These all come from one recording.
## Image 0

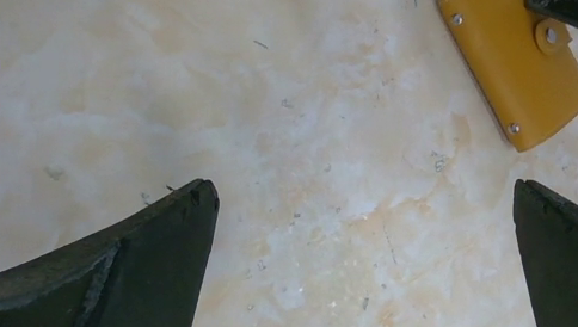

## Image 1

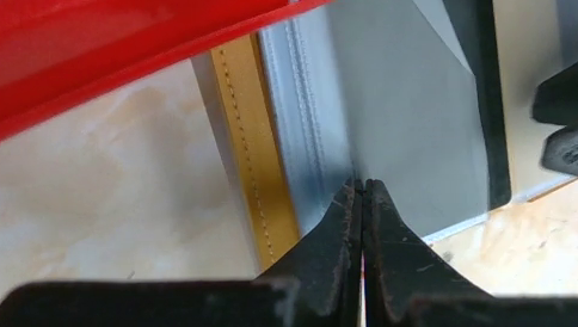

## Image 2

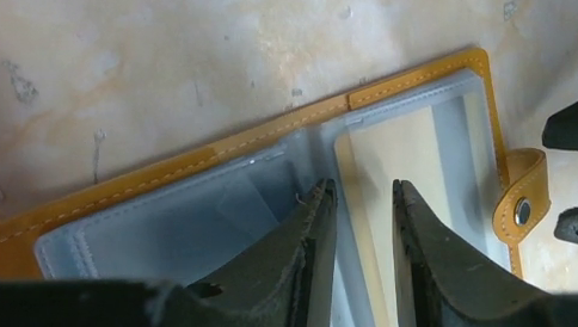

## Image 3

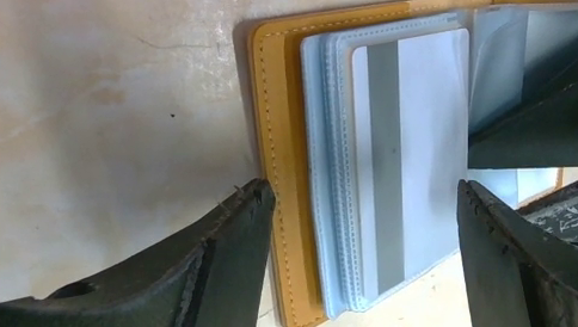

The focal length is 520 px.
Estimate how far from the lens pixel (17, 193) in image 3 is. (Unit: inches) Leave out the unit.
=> 5.0
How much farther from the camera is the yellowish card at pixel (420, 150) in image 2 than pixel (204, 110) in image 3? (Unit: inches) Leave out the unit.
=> 1.1
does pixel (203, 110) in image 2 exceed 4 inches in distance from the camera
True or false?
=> True
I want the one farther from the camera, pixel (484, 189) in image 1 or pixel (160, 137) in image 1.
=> pixel (484, 189) in image 1
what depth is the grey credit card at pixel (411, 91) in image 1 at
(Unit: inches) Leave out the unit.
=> 6.1
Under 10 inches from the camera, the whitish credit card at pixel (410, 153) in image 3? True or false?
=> True
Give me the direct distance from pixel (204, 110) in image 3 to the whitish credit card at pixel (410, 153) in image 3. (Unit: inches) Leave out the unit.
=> 2.7
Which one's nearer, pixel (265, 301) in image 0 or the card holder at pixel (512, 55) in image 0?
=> pixel (265, 301) in image 0
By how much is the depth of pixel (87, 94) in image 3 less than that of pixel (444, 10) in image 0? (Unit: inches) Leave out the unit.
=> 6.2
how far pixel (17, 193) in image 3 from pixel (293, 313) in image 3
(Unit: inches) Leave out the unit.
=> 3.5
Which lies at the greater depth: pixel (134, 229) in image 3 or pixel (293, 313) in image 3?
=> pixel (293, 313) in image 3
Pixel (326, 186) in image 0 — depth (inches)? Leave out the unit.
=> 10.3
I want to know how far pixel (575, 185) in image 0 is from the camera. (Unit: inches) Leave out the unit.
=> 12.7
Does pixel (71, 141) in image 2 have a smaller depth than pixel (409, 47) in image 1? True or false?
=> True
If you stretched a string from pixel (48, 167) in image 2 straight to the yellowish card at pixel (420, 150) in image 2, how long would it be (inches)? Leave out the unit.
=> 4.3
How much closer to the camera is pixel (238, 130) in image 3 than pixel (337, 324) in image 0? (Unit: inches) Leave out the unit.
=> 4.2
